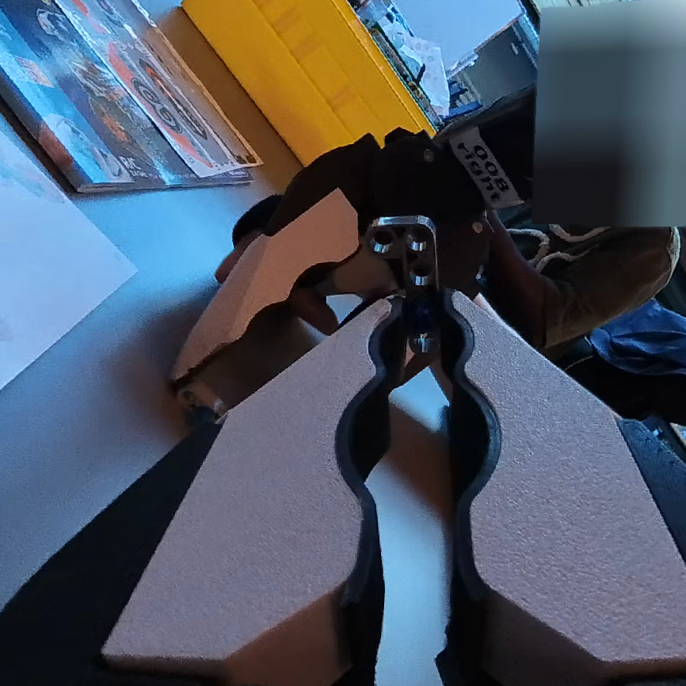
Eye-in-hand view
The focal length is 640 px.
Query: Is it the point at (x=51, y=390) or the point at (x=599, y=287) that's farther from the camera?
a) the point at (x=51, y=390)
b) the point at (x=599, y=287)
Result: b)
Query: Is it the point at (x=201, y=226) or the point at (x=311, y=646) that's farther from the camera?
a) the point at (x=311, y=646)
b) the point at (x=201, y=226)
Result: b)
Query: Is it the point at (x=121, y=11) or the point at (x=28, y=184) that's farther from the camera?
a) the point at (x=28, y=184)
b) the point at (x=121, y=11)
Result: b)
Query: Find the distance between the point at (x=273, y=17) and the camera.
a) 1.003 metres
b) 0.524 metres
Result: b)
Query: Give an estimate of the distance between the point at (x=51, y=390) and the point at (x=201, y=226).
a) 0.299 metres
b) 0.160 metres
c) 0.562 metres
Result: b)
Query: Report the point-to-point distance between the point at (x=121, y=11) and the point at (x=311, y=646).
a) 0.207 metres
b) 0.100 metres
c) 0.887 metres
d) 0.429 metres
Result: d)
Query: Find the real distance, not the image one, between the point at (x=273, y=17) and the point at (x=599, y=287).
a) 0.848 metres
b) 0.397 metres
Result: a)
